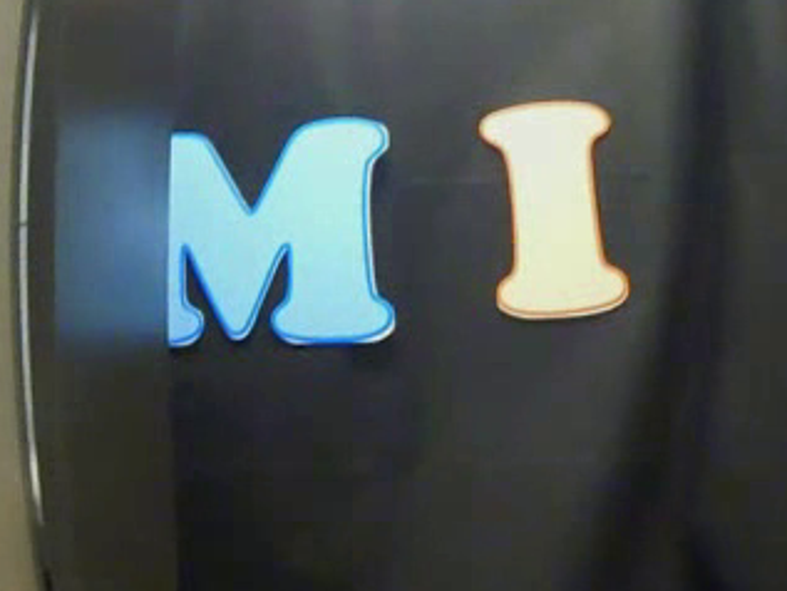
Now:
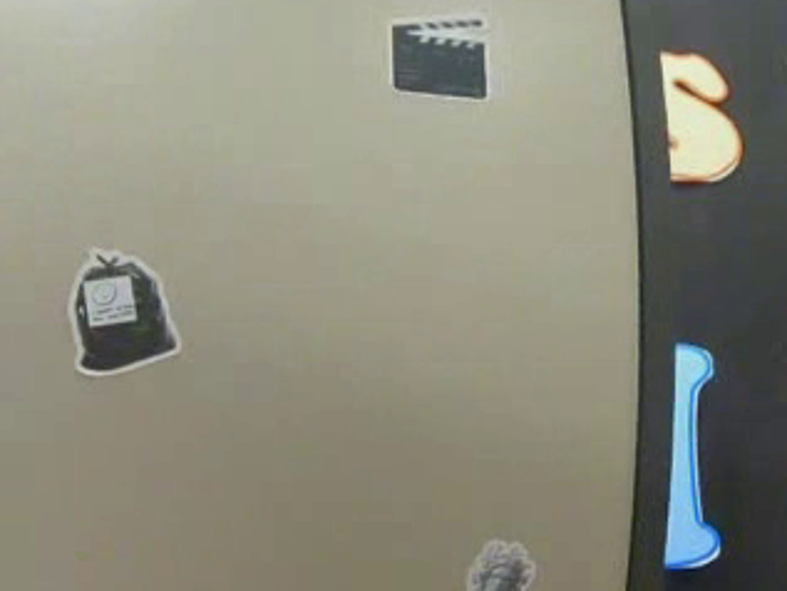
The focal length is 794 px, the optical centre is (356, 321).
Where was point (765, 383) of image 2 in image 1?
[451, 162]
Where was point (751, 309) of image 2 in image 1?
[439, 90]
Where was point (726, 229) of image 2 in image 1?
[418, 16]
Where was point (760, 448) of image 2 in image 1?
[444, 226]
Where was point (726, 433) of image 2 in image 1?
[405, 208]
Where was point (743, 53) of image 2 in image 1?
out of view
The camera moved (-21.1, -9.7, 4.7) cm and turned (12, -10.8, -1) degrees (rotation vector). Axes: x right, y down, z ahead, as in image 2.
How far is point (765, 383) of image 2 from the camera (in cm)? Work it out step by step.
Same point in image 1: (451, 162)
Lens distortion: too large to triangulate
Depth ~ 87.6 cm
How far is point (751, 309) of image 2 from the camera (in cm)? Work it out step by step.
Same point in image 1: (439, 90)
Lens distortion: too large to triangulate
Depth ~ 91.0 cm
